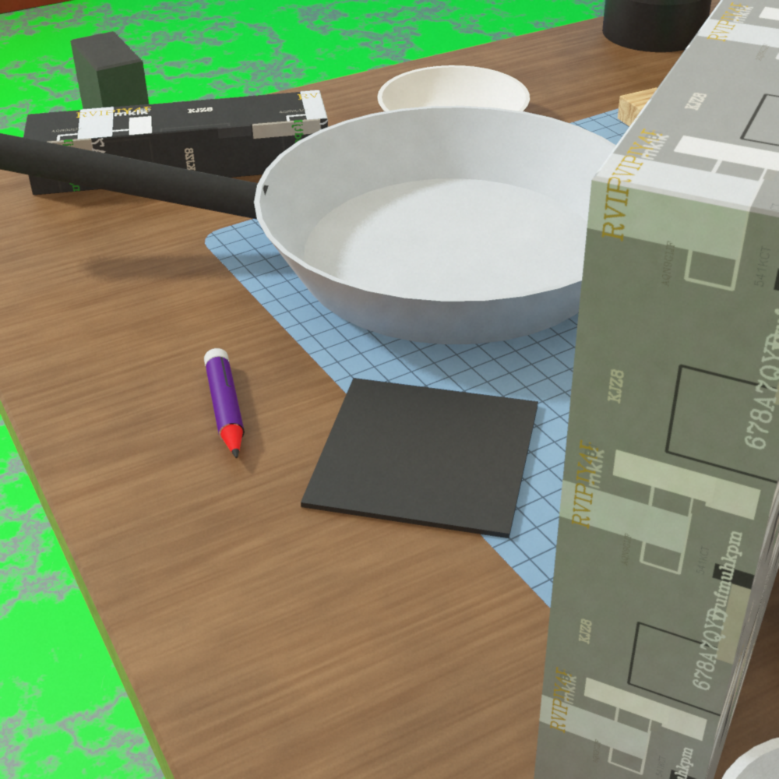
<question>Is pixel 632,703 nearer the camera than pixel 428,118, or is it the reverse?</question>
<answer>pixel 632,703</answer>
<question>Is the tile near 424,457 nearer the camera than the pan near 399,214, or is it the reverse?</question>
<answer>the tile</answer>
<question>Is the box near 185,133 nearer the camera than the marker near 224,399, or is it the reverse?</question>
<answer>the marker</answer>
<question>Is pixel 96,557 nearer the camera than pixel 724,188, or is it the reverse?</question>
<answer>pixel 724,188</answer>
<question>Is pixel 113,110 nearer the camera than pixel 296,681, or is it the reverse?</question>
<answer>pixel 296,681</answer>
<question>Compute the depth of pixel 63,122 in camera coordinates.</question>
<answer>82.1 cm</answer>
